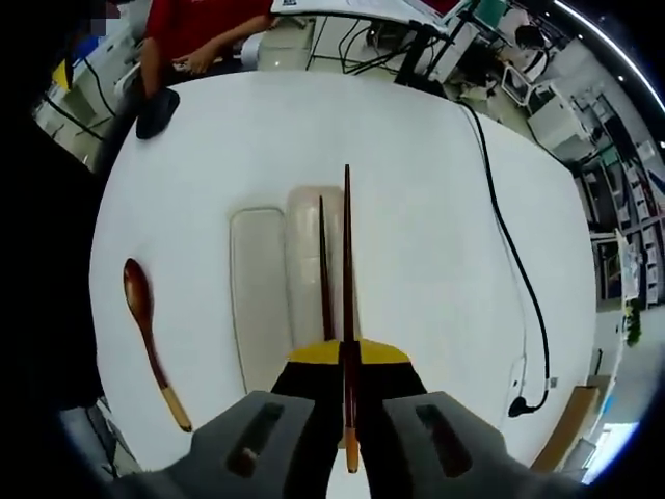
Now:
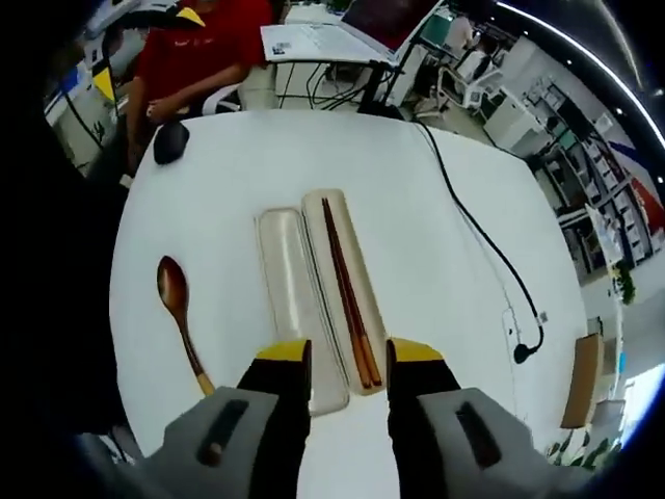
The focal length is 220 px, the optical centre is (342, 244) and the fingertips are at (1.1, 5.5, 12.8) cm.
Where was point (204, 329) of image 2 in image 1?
[168, 340]
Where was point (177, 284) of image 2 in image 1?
[140, 290]
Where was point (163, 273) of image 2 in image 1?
[127, 276]
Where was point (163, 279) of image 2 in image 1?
[128, 282]
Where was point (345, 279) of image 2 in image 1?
[326, 297]
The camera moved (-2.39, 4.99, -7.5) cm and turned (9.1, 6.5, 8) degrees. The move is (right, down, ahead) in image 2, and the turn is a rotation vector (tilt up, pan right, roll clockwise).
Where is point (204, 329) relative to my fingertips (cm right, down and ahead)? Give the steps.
In image 1: (168, 340)
Lens distortion: too large to triangulate
Depth: about 18.5 cm
Right of the camera: about -14.6 cm
Down from the camera: about 9.0 cm
Offset = (right, down, depth) - fingertips = (-14.6, 9.0, 18.5) - (1.1, 5.5, 12.8) = (-15.7, 3.5, 5.7) cm
Between the fingers? no
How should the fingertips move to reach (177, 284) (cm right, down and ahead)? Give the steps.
In image 1: (140, 290)
Lens distortion: too large to triangulate
Depth: about 18.3 cm
Right of the camera: about -17.7 cm
Down from the camera: about 4.3 cm
Offset = (right, down, depth) - fingertips = (-17.7, 4.3, 18.3) - (1.1, 5.5, 12.8) = (-18.8, -1.2, 5.5) cm
Between the fingers? no
